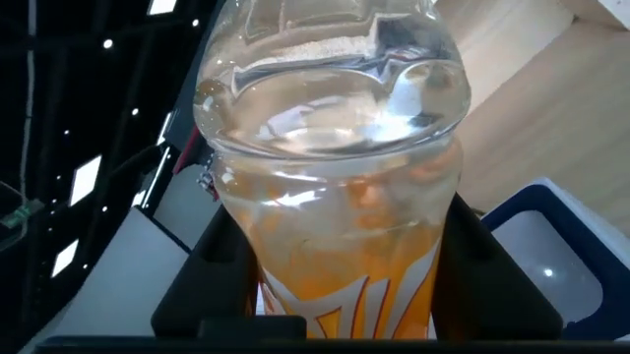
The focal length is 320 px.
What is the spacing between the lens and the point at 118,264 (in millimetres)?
748

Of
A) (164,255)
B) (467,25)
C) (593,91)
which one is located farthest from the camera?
(164,255)

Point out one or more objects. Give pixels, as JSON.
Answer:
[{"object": "bottle", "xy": [335, 226]}]

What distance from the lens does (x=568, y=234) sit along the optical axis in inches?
6.23

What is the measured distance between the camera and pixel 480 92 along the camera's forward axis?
1.525 feet

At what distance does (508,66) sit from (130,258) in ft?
2.692

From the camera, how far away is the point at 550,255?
0.162 metres

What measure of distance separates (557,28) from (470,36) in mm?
99

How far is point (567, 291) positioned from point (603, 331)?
2.1cm

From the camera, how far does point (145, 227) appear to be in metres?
0.697

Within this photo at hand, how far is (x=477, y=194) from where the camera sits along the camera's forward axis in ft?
1.175

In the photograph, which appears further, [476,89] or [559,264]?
[476,89]

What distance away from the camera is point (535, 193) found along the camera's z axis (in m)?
0.186

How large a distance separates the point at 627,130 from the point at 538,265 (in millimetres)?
165

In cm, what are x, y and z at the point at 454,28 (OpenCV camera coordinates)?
(19.0, -20.2, 43.1)

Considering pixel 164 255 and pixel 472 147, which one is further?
pixel 164 255

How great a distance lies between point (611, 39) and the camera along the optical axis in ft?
1.026

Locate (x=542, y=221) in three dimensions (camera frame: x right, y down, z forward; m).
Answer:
(0.125, 0.024, 0.175)
